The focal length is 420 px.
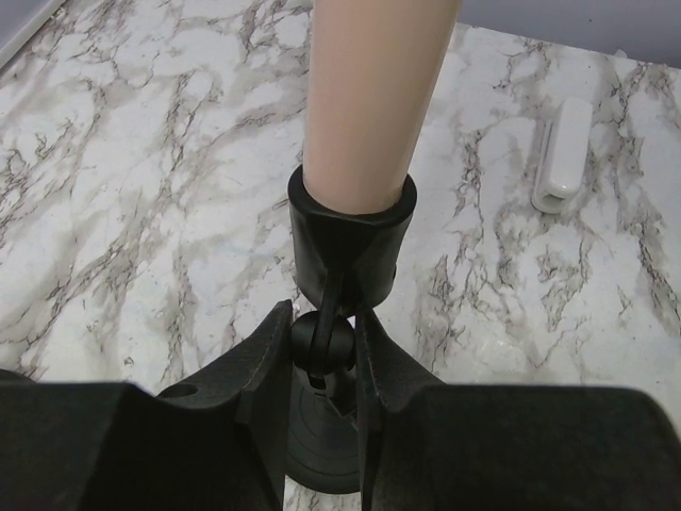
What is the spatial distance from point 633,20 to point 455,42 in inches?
7.44

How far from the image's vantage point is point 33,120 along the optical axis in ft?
1.371

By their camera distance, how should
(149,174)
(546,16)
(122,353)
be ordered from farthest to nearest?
1. (546,16)
2. (149,174)
3. (122,353)

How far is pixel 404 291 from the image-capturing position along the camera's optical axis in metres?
0.340

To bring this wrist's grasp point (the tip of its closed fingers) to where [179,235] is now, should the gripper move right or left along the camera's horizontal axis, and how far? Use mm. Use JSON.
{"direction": "left", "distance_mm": 137}

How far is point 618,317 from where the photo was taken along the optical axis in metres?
0.329

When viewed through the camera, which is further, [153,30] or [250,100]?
[153,30]

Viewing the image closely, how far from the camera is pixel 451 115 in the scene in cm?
41.7

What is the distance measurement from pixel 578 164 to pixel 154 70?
0.431 meters

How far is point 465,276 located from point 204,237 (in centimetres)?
22.4

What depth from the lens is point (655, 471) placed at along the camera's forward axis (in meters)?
0.031

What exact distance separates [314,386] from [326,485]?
0.174 meters

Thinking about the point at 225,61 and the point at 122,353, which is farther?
the point at 225,61

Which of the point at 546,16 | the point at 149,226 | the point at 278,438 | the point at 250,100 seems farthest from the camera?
the point at 546,16

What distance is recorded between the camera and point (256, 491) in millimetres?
81

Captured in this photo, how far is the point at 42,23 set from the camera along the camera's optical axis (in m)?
0.479

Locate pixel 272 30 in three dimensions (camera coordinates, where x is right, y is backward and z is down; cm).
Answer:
(-8.1, -47.1, -26.2)

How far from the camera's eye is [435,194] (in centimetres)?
37.8

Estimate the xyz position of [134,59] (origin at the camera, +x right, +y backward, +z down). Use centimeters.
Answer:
(-23.0, -45.4, -22.2)

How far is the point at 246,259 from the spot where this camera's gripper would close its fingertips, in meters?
0.218

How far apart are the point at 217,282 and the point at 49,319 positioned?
136 millimetres

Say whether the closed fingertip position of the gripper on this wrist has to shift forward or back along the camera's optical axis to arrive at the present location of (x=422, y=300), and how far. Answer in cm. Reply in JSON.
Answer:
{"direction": "forward", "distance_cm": 18.7}

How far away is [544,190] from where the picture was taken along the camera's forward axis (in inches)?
13.74

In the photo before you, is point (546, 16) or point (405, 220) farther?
point (546, 16)

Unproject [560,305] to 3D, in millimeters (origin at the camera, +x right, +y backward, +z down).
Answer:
(174, -334, 36)

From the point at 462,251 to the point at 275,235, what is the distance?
161 millimetres

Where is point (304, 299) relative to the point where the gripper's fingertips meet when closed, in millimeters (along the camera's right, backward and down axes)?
(-25, -188, 13)
